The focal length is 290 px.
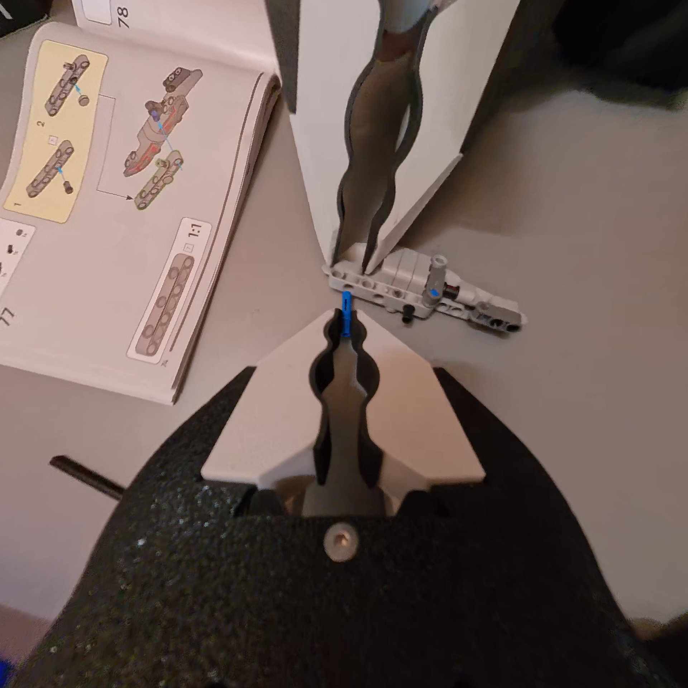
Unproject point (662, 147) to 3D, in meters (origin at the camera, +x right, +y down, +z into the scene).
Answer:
(0.200, -0.123, 0.181)

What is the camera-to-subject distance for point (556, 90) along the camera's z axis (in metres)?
0.186

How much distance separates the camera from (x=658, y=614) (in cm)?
13.2

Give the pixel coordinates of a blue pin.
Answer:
(346, 313)

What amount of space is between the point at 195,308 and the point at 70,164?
0.355ft

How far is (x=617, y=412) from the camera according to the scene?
0.490 ft

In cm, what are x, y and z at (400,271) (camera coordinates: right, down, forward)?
(2.8, -3.6, 14.3)

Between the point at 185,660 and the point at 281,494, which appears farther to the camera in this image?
the point at 281,494

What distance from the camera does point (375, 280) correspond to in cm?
14.8

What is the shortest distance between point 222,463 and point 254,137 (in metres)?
0.169

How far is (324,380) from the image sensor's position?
10.5cm

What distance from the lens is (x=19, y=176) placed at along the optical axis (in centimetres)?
15.7

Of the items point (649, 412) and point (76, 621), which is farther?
point (649, 412)

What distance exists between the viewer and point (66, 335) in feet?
0.476

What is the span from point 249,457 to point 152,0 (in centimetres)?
26.3

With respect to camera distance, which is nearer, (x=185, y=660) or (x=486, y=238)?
(x=185, y=660)

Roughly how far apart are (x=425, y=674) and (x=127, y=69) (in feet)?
0.844

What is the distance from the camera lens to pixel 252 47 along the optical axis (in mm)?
170
